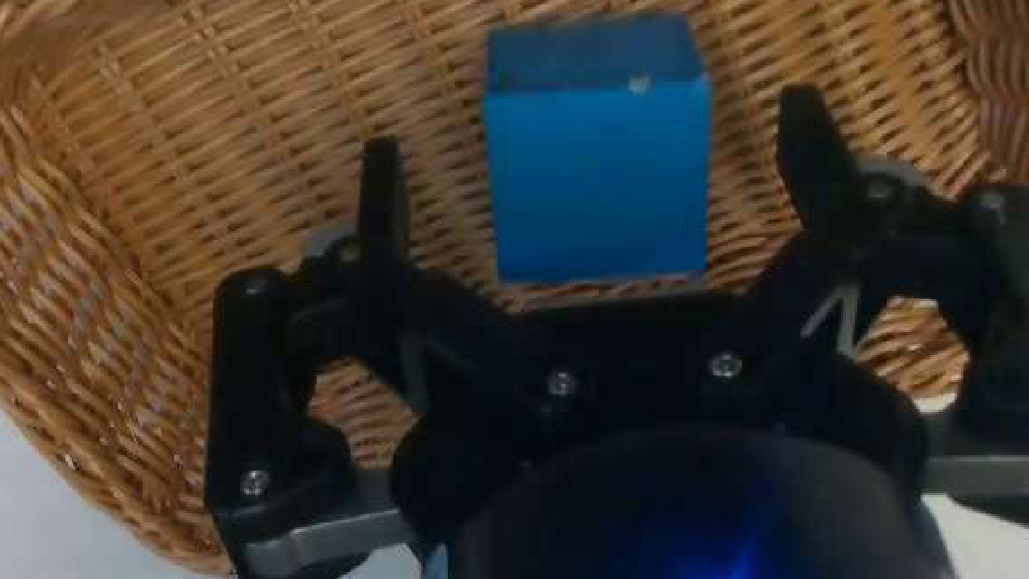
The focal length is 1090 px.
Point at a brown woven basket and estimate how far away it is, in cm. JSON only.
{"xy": [126, 120], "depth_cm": 30.7}
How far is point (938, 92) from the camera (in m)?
0.292
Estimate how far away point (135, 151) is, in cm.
31.1
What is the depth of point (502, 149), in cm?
24.9
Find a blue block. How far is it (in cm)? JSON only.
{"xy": [596, 106], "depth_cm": 24.2}
